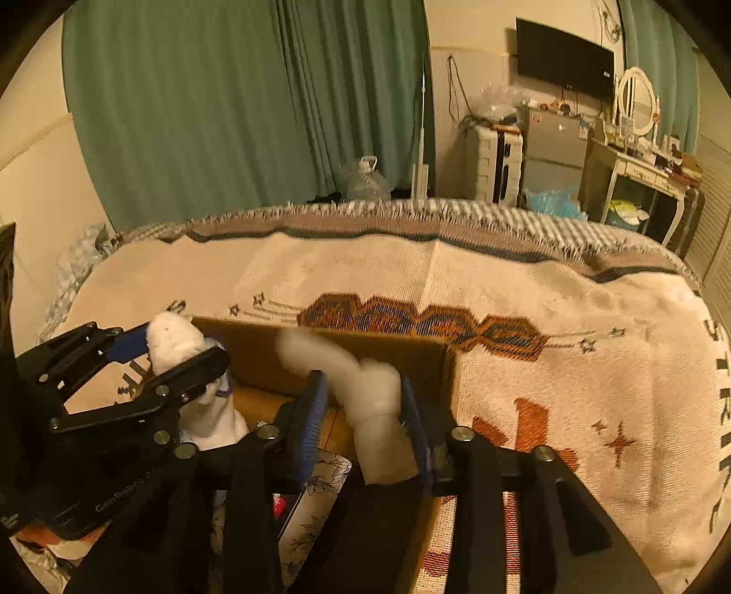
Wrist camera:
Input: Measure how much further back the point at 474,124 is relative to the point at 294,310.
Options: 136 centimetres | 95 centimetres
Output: 95 centimetres
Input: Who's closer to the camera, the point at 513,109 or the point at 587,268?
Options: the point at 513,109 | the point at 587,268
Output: the point at 587,268
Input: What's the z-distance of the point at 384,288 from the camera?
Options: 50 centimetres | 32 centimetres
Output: 32 centimetres
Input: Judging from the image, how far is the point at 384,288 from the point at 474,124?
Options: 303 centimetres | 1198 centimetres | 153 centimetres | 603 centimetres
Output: 153 centimetres
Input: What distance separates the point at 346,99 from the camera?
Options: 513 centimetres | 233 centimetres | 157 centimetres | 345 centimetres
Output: 157 centimetres
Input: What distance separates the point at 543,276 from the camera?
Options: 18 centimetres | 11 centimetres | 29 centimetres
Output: 29 centimetres
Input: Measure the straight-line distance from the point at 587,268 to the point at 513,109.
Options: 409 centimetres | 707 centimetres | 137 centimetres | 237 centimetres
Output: 137 centimetres
